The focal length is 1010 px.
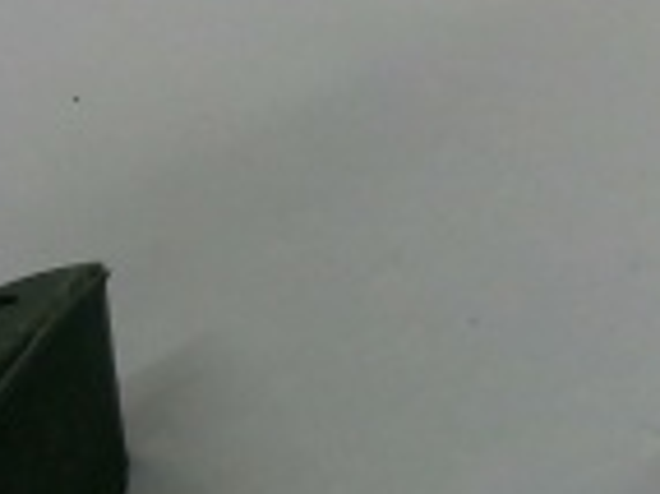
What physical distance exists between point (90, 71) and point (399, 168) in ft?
0.140

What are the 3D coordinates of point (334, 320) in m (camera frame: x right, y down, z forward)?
(0.001, 0.008, 0.113)

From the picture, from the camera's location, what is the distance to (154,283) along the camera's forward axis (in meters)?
0.117

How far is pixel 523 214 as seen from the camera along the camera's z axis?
0.117m

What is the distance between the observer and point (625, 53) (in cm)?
12.8

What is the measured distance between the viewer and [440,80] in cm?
12.8

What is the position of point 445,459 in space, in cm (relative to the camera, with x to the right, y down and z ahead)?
(1.2, 2.2, 10.5)

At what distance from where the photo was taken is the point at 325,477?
10.5 centimetres

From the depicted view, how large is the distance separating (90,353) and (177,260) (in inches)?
1.19

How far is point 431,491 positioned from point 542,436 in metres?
0.013

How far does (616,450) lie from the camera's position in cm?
10.3

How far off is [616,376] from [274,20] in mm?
65

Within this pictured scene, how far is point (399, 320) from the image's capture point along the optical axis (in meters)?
0.112

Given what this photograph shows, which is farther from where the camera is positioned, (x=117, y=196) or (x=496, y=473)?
(x=117, y=196)

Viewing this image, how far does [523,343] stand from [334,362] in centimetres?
2.1

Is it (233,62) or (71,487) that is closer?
(71,487)

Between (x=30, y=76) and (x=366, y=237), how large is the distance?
5.0 centimetres

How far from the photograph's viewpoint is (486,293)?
0.113 meters

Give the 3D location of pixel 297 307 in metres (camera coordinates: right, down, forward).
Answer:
(-0.003, 0.007, 0.114)

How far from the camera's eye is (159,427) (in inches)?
4.30
